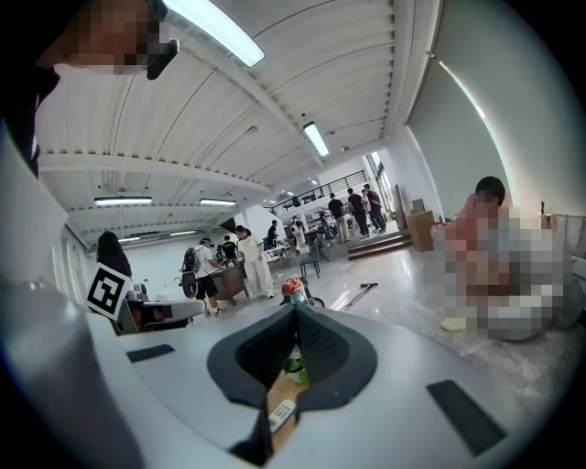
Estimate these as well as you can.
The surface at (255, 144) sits 2.29 m from the camera.
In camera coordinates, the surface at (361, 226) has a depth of 4.27 m.
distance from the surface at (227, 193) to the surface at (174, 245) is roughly 3.30 m
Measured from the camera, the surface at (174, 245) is 4.54 m away.
